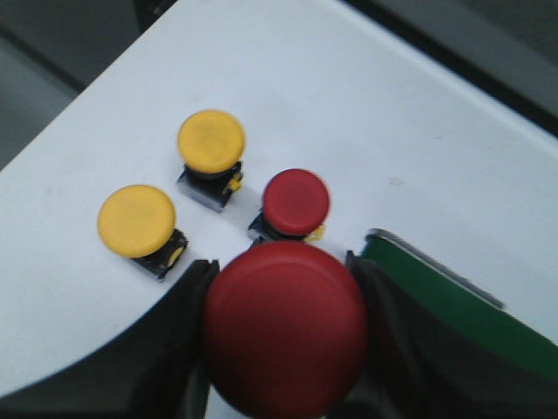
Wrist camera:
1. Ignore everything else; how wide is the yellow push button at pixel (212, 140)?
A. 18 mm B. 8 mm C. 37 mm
C
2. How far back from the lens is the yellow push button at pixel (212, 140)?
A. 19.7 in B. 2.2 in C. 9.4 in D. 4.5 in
C
